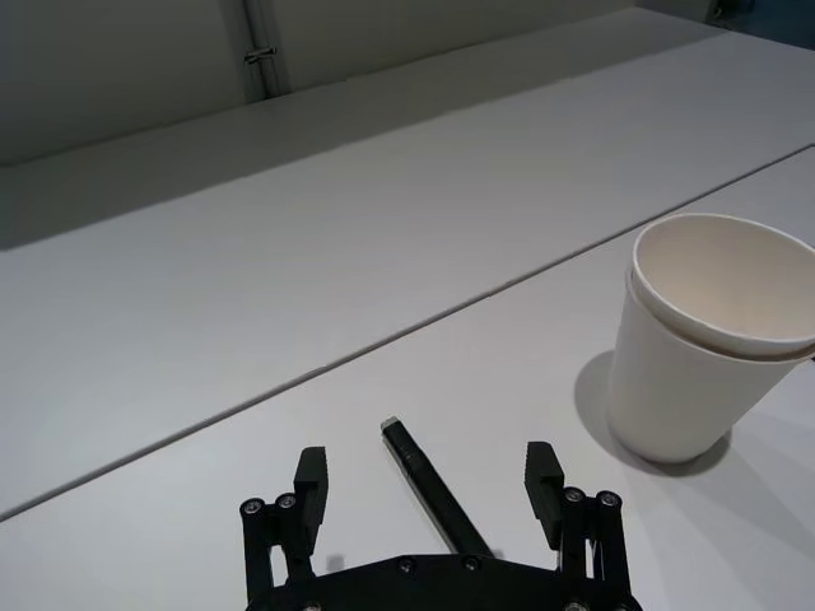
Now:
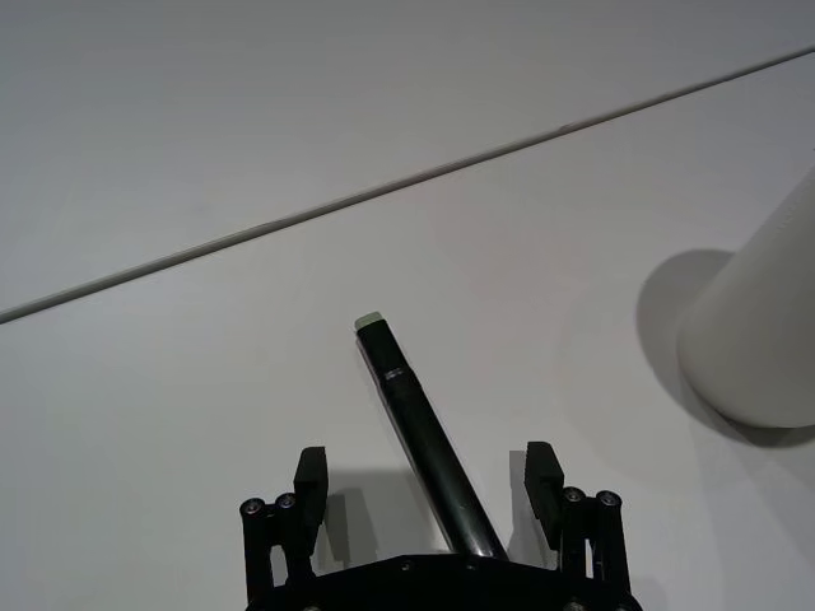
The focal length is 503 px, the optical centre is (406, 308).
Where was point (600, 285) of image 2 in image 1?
[546, 382]
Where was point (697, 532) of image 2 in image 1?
[637, 541]
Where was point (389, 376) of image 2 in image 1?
[407, 457]
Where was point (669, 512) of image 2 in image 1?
hidden
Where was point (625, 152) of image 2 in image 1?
[554, 293]
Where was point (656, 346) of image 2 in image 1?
[591, 418]
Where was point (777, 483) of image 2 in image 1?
[691, 501]
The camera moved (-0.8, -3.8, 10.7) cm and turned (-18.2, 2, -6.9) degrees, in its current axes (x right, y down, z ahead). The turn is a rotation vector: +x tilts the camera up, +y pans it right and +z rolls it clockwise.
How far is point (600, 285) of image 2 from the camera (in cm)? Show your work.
In image 1: (546, 382)
Lens distortion: small
With the camera's turn undone = (546, 382) rotated by (18.2, -2, 6.9) degrees = (527, 236)
Disparity in x = 527 − 600 = -73 px
Pixels from centre = 527 − 406 = 121 px
Depth = (focal length × move right − pixels from centre × move ahead) / disparity = (503 × (-0.8) − 121 × 10.7) / (-73) = (-402.4 − 1294.7) / (-73) = -1697.1 / (-73) = 23.2 cm
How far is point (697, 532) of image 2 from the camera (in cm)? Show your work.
In image 1: (637, 541)
Lens distortion: small
With the camera's turn undone = (637, 541) rotated by (18.2, -2, 6.9) degrees = (578, 387)
Disparity in y = 387 − 532 = -145 px
Pixels from centre = 387 − 308 = 79 px
Depth = (focal length × move down − pixels from centre × move ahead) / disparity = (503 × (-3.8) − 79 × 10.7) / (-145) = (-1911.4 − 845.3) / (-145) = -2756.7 / (-145) = 19.0 cm
